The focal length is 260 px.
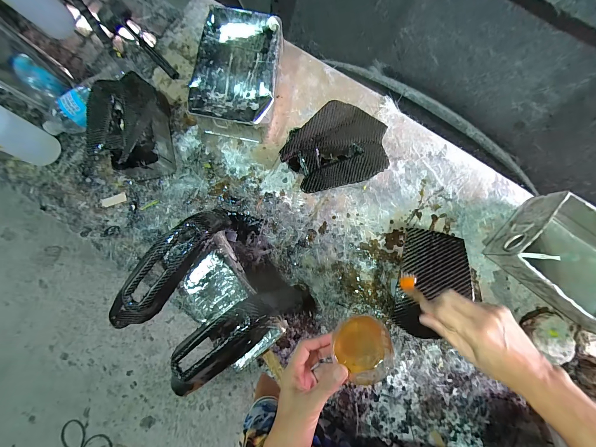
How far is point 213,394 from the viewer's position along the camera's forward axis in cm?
119.8

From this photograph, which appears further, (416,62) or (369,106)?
(416,62)

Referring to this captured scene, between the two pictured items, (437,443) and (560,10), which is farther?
(560,10)

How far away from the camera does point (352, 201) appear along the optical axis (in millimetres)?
610

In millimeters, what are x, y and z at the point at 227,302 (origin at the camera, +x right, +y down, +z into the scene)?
(-114, 127, 424)

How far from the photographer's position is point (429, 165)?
23.57 inches

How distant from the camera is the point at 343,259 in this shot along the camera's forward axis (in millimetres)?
590

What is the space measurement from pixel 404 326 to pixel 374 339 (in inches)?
5.14

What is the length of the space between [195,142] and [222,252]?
345 millimetres

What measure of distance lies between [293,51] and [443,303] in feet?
2.129

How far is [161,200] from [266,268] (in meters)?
0.295

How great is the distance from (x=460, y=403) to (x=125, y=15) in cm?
116.1

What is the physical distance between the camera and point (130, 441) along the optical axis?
1172 mm

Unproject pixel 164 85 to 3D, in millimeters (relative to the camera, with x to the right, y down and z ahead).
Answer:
(-326, -338, 643)

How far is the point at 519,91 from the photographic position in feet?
3.016

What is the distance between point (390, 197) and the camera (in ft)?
1.978

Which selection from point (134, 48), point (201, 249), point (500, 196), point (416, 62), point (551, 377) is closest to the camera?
point (551, 377)

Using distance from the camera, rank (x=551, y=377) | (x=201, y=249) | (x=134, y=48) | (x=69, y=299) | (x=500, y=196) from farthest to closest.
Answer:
(x=69, y=299), (x=134, y=48), (x=500, y=196), (x=201, y=249), (x=551, y=377)

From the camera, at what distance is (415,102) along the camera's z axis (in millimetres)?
1128

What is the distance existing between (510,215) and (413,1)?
0.813 meters

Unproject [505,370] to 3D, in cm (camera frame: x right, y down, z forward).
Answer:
(23.2, 16.5, 29.6)

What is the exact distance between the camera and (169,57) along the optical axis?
649mm
